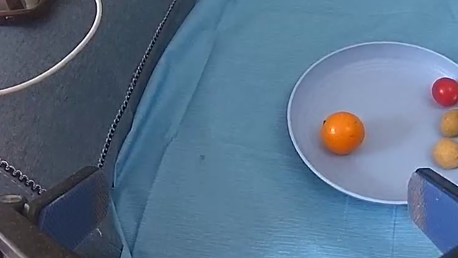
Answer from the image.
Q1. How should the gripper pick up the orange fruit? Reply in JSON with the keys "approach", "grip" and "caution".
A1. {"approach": "come down from above with one jaw on each side of the fruit", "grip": "close gently around its middle", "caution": "it is round and may roll, so centre the jaws before closing and avoid squeezing hard"}

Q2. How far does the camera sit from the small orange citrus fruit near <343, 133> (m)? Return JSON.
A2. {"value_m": 0.385}

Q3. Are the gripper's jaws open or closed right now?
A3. The jaws are open, with a wide gap between them.

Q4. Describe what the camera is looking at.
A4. A pale round plate sits on a blue cloth, holding an orange fruit, a small red round item and two yellowish-brown round items near the right edge. To the left is a dark surface with a white cable and a thin dark coiled cord. Two blue-padded gripper jaws show at the lower corners.

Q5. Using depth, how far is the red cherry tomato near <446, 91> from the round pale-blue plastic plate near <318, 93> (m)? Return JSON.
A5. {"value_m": 0.125}

